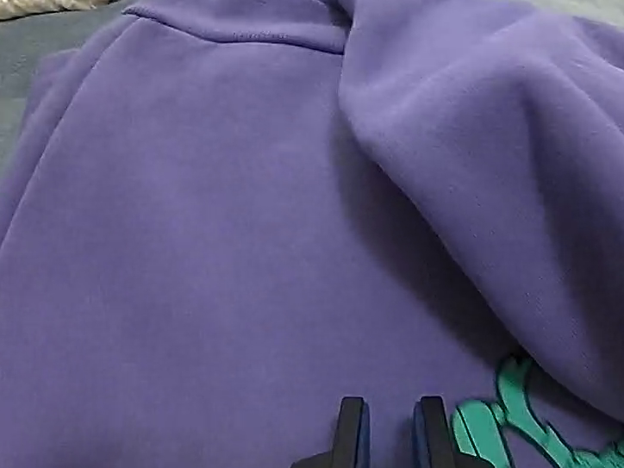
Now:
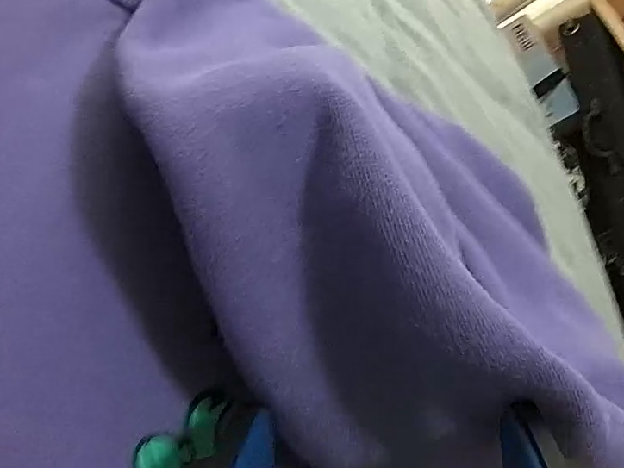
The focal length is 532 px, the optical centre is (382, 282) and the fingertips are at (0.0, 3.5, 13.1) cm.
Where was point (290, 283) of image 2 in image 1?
[543, 260]
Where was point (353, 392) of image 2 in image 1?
[622, 345]
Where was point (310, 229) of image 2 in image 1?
[549, 207]
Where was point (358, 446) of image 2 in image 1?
out of view
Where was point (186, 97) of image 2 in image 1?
[403, 125]
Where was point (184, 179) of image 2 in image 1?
[423, 195]
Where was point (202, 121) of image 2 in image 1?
[422, 142]
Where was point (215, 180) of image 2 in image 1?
[449, 189]
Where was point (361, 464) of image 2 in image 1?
out of view
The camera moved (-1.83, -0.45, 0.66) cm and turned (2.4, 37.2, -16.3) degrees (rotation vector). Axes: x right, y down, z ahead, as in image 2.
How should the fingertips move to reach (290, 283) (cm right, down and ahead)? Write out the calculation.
Same point in image 1: (543, 260)
Lens distortion: too large to triangulate
Estimated depth ≈ 13.3 cm
Right of the camera = (x - centre x) × depth / focal length = (290 - 382) × 13.3 / 532 = -2.3 cm
Down from the camera = (y - centre y) × depth / focal length = (283 - 282) × 13.3 / 532 = 0.0 cm
Offset = (right, down, depth) - fingertips = (-2.3, 0.0, 13.3) - (0.0, 3.5, 13.1) = (-2.3, -3.5, 0.2) cm
Would the fingertips close on that exact spot? no
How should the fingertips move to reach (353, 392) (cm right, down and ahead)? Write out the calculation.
Same point in image 1: (622, 345)
Lens distortion: too large to triangulate
Estimated depth ≈ 13.7 cm
Right of the camera = (x - centre x) × depth / focal length = (353 - 382) × 13.7 / 532 = -0.7 cm
Down from the camera = (y - centre y) × depth / focal length = (392 - 282) × 13.7 / 532 = 2.8 cm
Offset = (right, down, depth) - fingertips = (-0.7, 2.8, 13.7) - (0.0, 3.5, 13.1) = (-0.7, -0.7, 0.6) cm
Would the fingertips close on that exact spot? maybe
